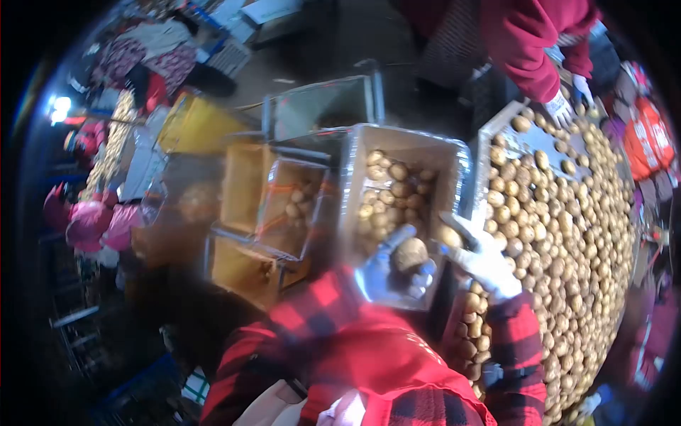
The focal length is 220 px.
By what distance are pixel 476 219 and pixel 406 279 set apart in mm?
244

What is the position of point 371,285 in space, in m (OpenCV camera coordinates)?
(0.027, 0.079, 0.351)

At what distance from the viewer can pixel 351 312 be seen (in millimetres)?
337

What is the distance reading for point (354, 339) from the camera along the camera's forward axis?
32.5 centimetres

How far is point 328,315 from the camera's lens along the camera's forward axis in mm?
334

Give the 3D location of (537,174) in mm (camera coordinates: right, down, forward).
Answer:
(463, -159, 392)

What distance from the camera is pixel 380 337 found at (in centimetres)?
33.3

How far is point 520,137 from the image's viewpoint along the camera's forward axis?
423 millimetres

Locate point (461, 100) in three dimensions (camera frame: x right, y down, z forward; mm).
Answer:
(583, -748, 921)

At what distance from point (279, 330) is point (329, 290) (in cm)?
10.5

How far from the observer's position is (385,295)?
35.1 centimetres

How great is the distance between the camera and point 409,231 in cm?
32.0

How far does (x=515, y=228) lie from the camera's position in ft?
1.376

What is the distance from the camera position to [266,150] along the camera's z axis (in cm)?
56.8
